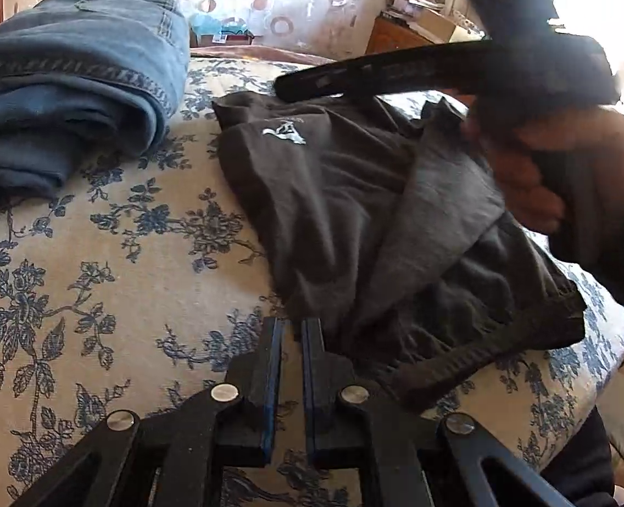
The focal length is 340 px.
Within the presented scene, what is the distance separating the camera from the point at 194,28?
153.0 cm

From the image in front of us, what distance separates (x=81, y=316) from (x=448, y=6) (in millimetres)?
2393

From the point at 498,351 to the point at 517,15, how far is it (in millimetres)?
148

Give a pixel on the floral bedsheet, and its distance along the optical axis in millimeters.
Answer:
(27, 316), 108 millimeters

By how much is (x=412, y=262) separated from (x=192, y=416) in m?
0.118

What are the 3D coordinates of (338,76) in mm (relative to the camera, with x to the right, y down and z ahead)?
(14, -90, 156)

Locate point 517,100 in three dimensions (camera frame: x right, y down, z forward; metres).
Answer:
(0.081, -0.058, 0.105)

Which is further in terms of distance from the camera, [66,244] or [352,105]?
[352,105]

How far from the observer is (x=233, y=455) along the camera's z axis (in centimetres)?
6.4

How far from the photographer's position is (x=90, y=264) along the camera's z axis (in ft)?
0.447

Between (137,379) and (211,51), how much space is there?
134.8 centimetres

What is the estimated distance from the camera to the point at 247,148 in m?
0.189

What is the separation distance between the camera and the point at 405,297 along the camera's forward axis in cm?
14.1

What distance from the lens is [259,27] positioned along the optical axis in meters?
1.702

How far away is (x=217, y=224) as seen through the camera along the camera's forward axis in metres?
0.175

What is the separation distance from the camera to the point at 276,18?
5.532ft

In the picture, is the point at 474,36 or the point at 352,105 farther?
the point at 474,36

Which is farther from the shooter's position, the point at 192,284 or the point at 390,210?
the point at 390,210

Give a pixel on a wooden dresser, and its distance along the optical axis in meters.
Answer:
(412,37), 1.657 meters
